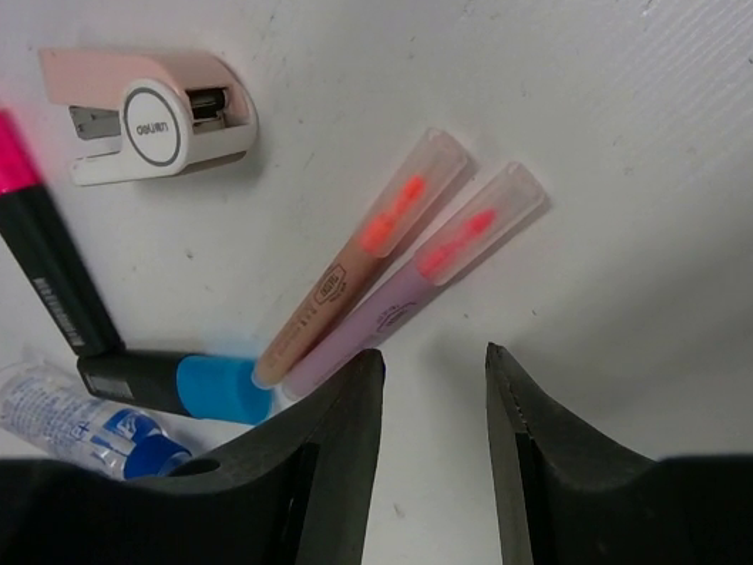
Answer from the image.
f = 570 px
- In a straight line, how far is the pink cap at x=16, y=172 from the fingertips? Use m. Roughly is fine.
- 0.19 m
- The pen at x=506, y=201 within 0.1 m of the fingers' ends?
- Yes
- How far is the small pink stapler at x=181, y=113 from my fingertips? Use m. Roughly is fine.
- 0.09 m
